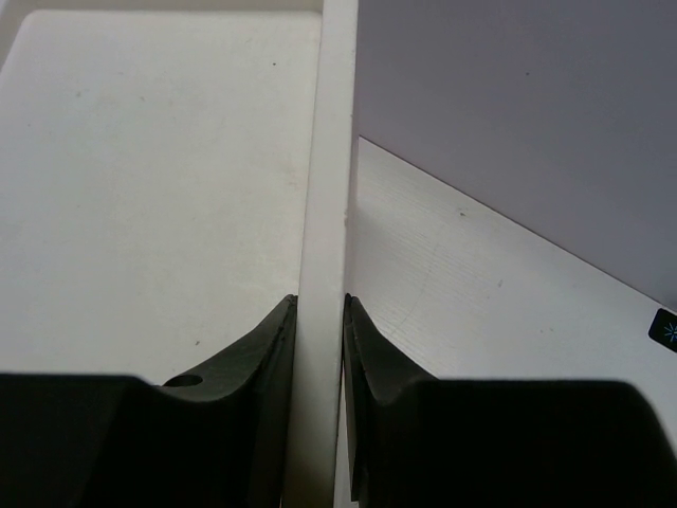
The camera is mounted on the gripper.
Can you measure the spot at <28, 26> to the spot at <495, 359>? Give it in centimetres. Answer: around 41.4 cm
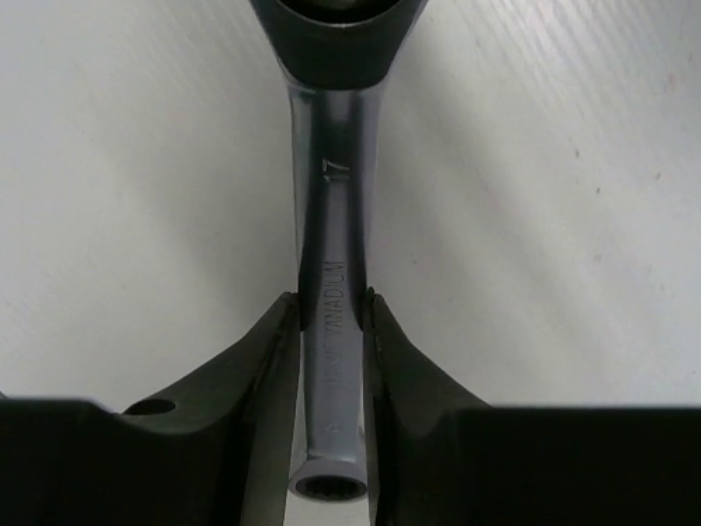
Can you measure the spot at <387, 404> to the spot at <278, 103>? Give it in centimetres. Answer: around 11.3 cm
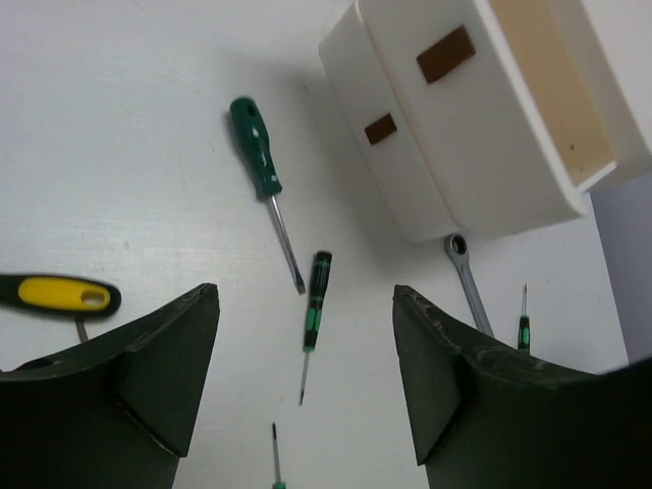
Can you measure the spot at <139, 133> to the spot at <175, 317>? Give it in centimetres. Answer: around 29.4 cm
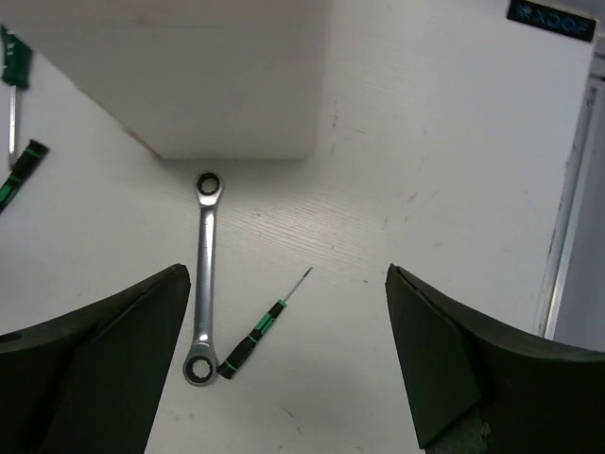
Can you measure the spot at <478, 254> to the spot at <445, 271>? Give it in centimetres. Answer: around 4.3 cm
